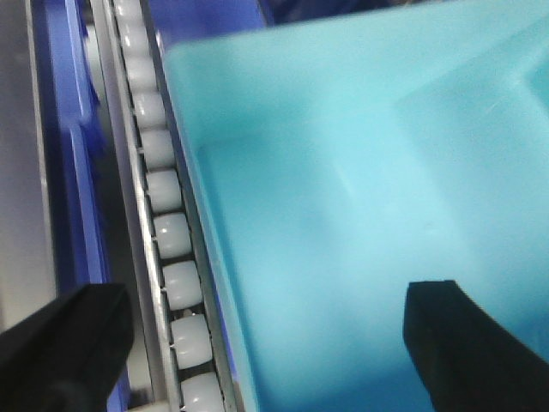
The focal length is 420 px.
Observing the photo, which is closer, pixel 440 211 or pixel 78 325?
pixel 78 325

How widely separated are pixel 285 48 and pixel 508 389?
22.6cm

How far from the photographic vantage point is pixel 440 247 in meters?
0.32

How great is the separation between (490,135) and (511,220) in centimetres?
7.6

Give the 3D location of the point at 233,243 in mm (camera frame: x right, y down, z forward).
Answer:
(-22, 39, 297)

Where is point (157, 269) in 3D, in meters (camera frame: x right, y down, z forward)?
(-0.071, 0.055, 0.280)

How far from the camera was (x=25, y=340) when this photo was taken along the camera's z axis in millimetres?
79

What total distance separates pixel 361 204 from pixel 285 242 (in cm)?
6.7

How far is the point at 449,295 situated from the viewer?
99 mm

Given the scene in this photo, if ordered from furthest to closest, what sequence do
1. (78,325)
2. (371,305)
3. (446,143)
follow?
(446,143) > (371,305) > (78,325)

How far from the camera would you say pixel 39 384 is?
74 mm

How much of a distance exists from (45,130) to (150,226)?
3.73 inches

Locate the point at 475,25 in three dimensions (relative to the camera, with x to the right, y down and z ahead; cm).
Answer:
(14.9, -11.5, 30.2)

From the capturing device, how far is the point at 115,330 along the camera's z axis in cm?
9.9

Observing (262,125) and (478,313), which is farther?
(262,125)

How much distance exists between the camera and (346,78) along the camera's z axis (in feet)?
1.01

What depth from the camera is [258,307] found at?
0.28 m

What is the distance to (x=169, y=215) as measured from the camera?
293 mm

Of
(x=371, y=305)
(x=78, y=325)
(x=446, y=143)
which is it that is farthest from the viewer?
(x=446, y=143)

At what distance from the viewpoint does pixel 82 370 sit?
81 mm

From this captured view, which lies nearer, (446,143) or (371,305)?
(371,305)

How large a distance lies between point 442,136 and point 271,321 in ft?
0.68

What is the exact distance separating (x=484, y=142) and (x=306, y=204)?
169 millimetres
